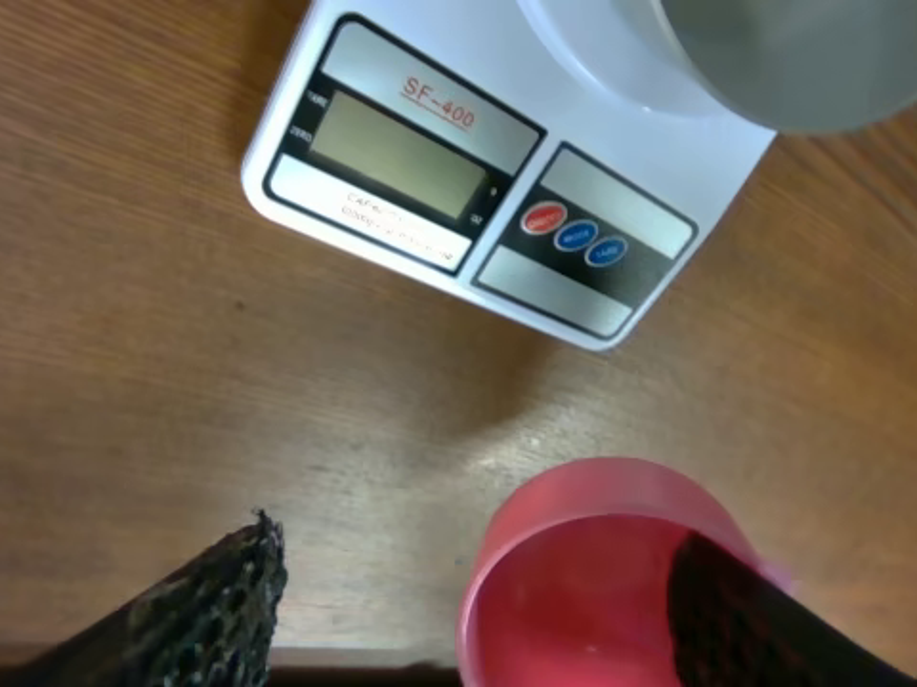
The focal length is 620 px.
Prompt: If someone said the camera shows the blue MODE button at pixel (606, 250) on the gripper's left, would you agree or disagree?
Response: disagree

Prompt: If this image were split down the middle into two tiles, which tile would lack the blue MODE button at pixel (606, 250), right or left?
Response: left

